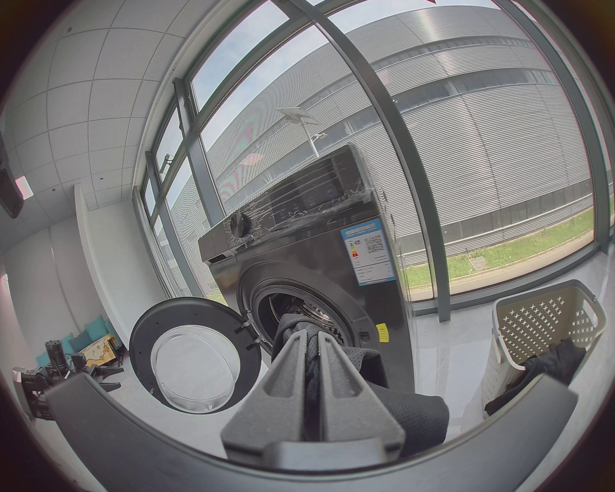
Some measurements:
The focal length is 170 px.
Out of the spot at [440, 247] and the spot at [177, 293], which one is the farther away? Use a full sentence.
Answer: From the camera's viewpoint, the farther of the spot at [440, 247] and the spot at [177, 293] is the spot at [177, 293].
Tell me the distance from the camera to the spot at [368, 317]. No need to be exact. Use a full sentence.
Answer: In this image, the depth of the spot at [368, 317] is roughly 311 mm.
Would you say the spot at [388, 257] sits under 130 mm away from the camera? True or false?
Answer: false
